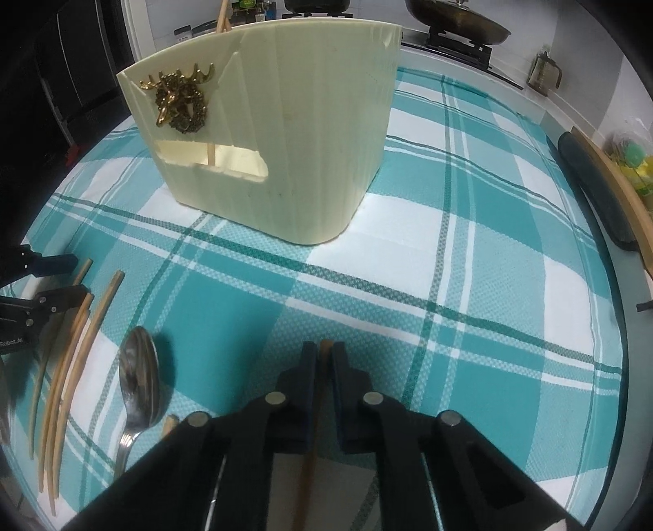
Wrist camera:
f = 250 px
- 5 cm: is the spot at pixel x=256, y=198 farther than that from the camera?
= yep
- Give an estimate of the distance between the spot at pixel x=451, y=406 and the cream utensil holder at x=286, y=143. In cm, please. Roughly is fine. Just the number.
= 15
- How far is the spot at pixel x=210, y=99 to the spot at pixel x=144, y=114? In cm, please. Roughly is fine. Just the number.
= 7
- Camera-to-cream utensil holder at x=286, y=143 range? In cm, please. Roughly is fine. Just the number.
= 9
- Who is nearer to the camera, the spot at pixel x=296, y=417 or the spot at pixel x=144, y=114?
= spot at pixel x=296, y=417
